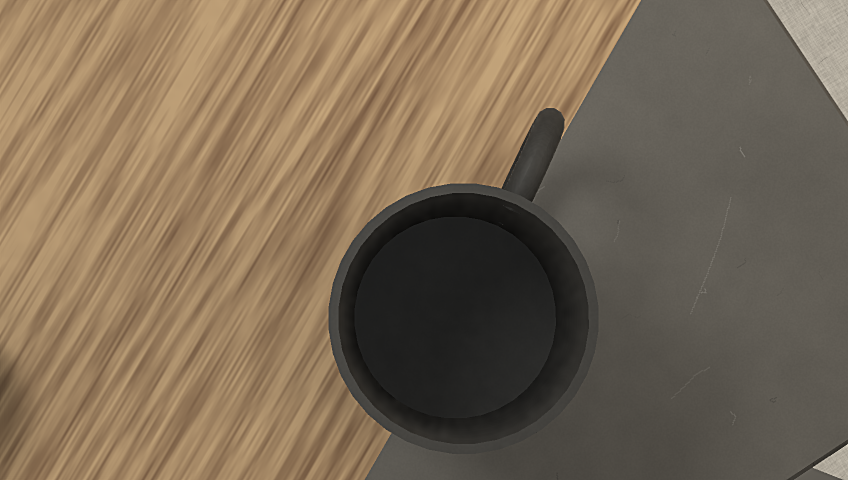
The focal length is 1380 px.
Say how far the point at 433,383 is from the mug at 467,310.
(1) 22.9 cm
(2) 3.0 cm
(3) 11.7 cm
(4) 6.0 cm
(2) 3.0 cm
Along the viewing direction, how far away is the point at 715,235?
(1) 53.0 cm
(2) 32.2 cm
(1) 53.0 cm
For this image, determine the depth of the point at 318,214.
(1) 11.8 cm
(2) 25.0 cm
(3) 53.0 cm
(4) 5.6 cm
(3) 53.0 cm
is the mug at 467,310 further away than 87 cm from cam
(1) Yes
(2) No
(2) No
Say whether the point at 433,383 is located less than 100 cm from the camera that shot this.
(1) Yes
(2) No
(1) Yes
